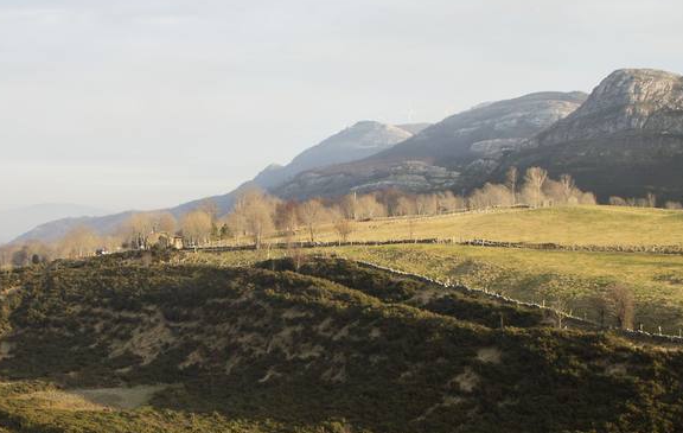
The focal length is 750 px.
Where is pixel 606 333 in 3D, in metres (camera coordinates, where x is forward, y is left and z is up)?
(60.62, -19.45, -9.37)

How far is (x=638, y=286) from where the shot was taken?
70.3 metres

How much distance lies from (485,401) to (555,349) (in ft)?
22.7

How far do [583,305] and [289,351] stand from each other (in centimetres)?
2621

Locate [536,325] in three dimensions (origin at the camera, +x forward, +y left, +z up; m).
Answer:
(64.33, -15.34, -9.35)

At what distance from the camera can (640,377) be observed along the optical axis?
5349cm

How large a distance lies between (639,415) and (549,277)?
1072 inches

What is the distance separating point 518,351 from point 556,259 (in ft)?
85.2

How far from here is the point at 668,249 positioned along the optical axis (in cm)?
8637

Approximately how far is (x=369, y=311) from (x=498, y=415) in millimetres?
21609

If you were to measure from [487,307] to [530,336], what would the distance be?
876 centimetres

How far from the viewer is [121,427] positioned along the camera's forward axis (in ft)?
193

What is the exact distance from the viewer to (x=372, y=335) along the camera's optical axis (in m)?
69.7

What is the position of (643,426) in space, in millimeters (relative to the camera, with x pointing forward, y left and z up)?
(49020, -18177, -13312)

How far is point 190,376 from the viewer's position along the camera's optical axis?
74.8 meters

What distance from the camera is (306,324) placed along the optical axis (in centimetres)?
7572

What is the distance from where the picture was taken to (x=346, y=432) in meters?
50.9

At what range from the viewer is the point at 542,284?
74.8 metres
